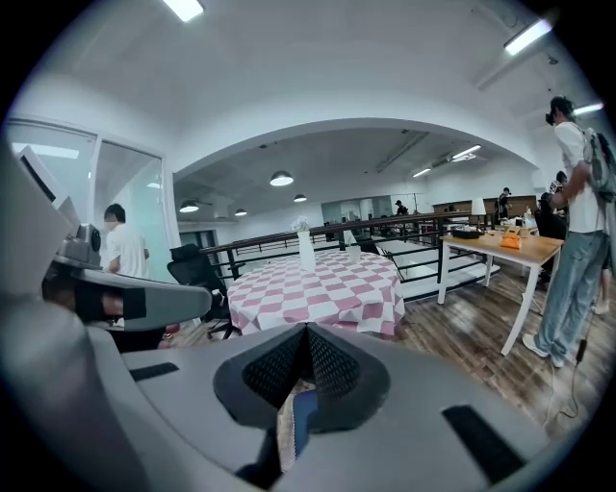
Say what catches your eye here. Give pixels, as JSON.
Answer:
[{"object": "glass partition", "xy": [136, 192]}]

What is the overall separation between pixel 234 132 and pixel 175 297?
6.485ft

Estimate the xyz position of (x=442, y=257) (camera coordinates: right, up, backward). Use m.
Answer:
(1.643, -0.078, -1.411)

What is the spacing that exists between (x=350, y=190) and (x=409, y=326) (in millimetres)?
4898

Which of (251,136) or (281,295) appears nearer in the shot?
(281,295)

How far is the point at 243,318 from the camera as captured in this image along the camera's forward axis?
20.53 inches

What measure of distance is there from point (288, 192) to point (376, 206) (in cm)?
335.3

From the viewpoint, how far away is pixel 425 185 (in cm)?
472.8

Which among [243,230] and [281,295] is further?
[243,230]

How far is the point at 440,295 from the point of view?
1.228 m

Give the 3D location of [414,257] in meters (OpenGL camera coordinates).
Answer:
(1.499, -0.090, -1.789)

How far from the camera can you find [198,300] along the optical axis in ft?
0.311

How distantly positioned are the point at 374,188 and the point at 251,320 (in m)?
5.789

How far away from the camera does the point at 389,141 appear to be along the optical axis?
3.265 metres

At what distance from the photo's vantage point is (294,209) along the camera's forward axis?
527.1 cm

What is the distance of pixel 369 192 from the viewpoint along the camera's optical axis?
4960 mm

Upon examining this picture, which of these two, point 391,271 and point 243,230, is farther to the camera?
point 243,230

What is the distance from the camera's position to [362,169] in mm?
4826
